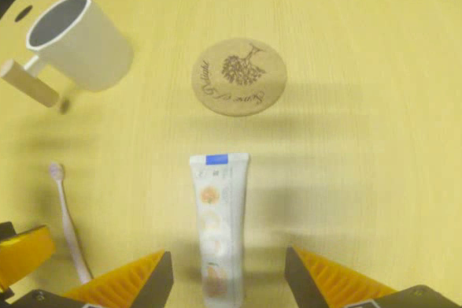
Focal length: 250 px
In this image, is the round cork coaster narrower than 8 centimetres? no
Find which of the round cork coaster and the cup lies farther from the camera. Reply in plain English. The round cork coaster is deeper.
